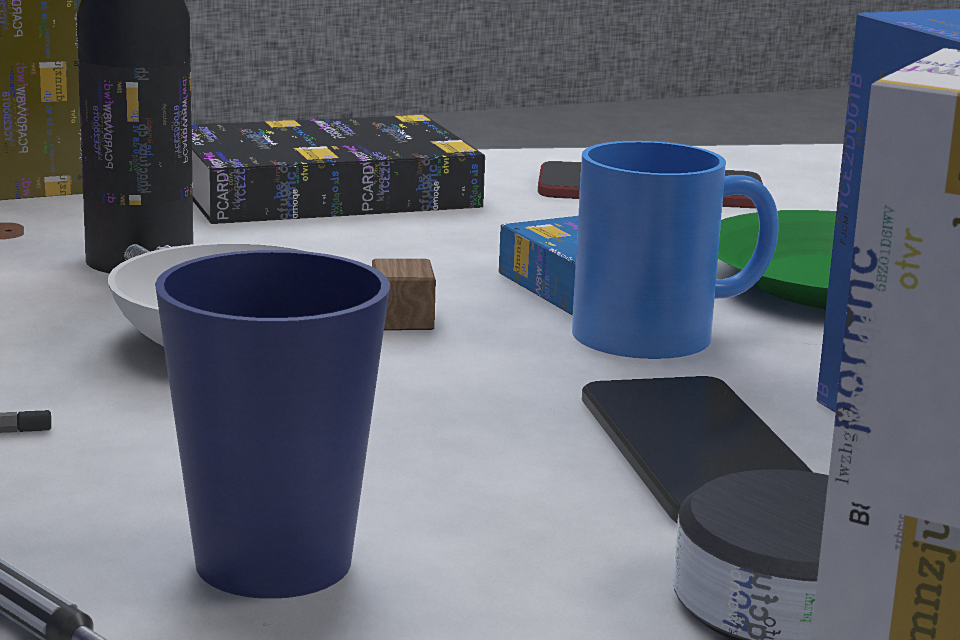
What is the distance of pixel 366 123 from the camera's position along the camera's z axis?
1.192 metres

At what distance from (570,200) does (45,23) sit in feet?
1.146

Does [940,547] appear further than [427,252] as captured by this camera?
No

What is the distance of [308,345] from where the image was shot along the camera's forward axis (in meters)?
0.582

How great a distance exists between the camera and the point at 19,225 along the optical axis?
1.039 metres

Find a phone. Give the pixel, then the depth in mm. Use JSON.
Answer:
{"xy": [685, 433], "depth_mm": 759}

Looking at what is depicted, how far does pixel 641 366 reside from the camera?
0.860 meters

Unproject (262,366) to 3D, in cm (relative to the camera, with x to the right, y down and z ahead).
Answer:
(-7.2, 1.5, 58.2)

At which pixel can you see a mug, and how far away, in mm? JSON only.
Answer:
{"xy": [657, 247], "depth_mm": 852}

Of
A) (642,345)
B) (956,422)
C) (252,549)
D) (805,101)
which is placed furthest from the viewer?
(805,101)

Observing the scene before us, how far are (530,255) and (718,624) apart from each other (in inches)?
15.27

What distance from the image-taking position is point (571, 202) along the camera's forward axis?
114.9cm

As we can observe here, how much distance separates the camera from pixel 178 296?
0.625 meters

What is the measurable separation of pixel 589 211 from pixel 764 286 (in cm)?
14.9

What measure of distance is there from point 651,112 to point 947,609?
426.2cm

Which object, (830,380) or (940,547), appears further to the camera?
(830,380)

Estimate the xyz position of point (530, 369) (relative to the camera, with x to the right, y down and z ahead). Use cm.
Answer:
(2.4, 2.4, 85.0)

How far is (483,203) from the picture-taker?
1.128 meters

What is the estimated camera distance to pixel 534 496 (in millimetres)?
711
